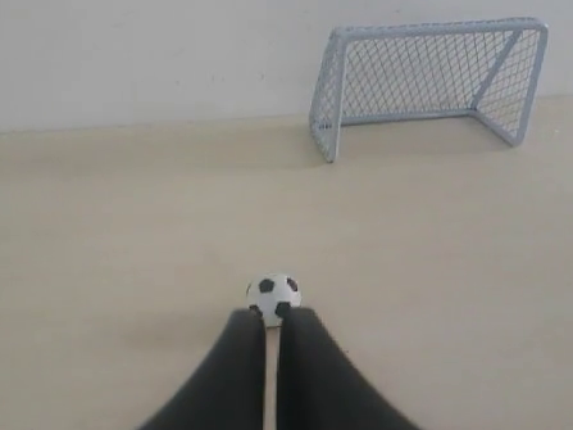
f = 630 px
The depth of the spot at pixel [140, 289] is 17.4 in.
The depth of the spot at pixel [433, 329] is 16.2 in.
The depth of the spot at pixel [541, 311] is 17.0 in.
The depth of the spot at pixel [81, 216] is 20.7 in.
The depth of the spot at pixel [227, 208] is 21.2 in.
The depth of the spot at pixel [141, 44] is 24.9 in.
